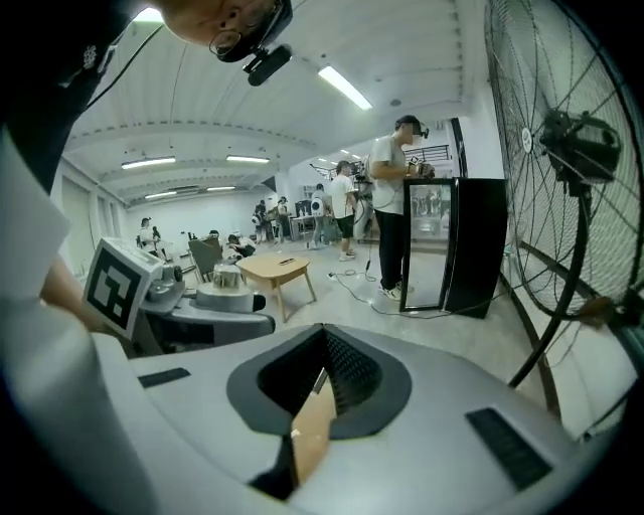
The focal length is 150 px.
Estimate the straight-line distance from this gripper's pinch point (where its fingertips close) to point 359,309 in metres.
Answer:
1.386

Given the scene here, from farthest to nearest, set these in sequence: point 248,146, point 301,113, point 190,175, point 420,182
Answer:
point 190,175
point 248,146
point 301,113
point 420,182

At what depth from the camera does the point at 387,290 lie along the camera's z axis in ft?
4.839

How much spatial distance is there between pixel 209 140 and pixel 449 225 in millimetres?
4559

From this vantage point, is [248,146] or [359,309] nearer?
[359,309]

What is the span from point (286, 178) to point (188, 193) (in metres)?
4.027

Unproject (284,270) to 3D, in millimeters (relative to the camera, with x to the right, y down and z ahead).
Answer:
(-358, 182, 1292)

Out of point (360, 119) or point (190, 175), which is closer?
point (360, 119)

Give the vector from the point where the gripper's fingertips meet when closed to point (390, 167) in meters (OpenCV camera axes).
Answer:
(0.518, -0.690, 0.937)

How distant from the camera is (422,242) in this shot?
3.270ft

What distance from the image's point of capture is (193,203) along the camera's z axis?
15.788ft

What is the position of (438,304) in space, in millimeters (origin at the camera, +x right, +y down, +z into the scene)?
(971, 475, 1085)

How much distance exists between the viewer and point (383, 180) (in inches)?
44.46

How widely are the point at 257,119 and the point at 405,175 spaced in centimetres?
313.8

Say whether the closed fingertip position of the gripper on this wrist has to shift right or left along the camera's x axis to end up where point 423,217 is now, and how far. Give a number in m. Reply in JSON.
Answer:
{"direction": "right", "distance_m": 0.693}

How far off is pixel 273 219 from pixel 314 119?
3.570 m

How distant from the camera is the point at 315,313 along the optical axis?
138.0cm

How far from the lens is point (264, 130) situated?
2.828m

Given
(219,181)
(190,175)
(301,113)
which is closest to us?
(301,113)

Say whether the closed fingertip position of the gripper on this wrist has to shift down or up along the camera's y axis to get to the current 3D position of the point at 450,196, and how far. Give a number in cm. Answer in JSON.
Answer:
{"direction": "up", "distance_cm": 41.6}

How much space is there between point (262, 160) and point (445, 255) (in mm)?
4728

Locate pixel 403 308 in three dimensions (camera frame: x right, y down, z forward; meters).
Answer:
(0.664, 0.506, 1.165)

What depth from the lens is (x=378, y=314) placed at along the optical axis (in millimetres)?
1236

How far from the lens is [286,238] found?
5321 mm

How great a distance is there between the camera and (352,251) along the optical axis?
2969mm

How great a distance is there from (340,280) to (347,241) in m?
0.995
